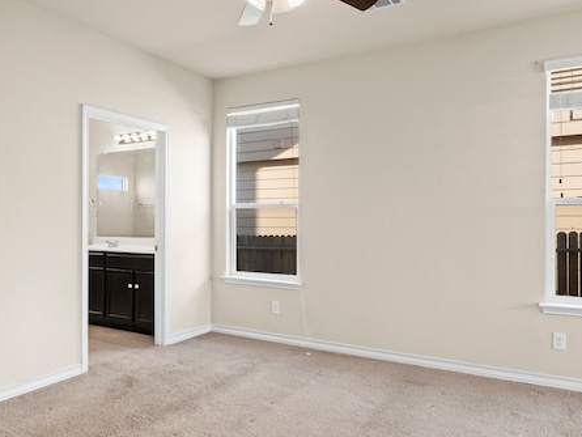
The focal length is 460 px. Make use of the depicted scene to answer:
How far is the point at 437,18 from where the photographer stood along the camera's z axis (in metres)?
3.34

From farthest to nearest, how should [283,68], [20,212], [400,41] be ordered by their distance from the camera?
[283,68] > [400,41] > [20,212]

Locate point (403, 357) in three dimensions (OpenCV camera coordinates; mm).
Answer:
(930, 1152, 3849)

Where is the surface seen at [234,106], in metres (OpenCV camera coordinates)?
(-0.58, -1.14, 4.71)

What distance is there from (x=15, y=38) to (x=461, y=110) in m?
3.24

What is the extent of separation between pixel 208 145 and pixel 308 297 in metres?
1.87

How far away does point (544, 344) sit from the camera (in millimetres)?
3339

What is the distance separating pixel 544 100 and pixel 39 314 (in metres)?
3.92

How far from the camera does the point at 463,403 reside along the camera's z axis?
3013mm

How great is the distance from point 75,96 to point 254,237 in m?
2.11

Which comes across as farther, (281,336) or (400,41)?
(281,336)

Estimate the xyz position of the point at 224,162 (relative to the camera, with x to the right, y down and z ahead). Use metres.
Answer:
(-0.69, -0.58, 4.79)

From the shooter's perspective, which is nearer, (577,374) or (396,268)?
(577,374)

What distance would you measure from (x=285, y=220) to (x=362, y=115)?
4.11 feet

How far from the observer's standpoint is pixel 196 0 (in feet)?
10.1

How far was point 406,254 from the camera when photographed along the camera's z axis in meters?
3.85

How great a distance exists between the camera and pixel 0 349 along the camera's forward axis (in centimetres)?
302

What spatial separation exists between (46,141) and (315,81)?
2307 millimetres

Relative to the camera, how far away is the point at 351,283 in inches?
162

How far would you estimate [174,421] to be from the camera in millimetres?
2716

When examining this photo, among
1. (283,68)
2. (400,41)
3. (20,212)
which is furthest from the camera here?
(283,68)

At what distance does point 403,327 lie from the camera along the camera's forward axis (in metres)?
3.86
